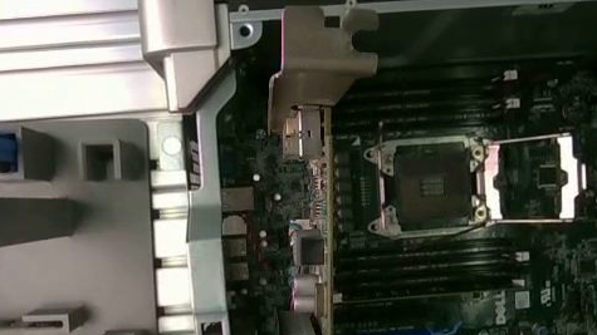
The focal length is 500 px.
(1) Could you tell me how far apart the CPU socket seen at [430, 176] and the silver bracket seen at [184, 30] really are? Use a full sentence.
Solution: The estimated distance from the silver bracket seen at [184, 30] to the CPU socket seen at [430, 176] is 227 mm.
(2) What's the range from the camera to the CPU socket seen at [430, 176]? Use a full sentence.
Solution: The CPU socket seen at [430, 176] sits 381 mm from the camera.
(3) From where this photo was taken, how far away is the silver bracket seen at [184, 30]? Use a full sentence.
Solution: The distance from the camera to the silver bracket seen at [184, 30] is 227 mm.
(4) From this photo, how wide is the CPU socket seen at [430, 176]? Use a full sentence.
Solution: The CPU socket seen at [430, 176] has a width of 79 mm.
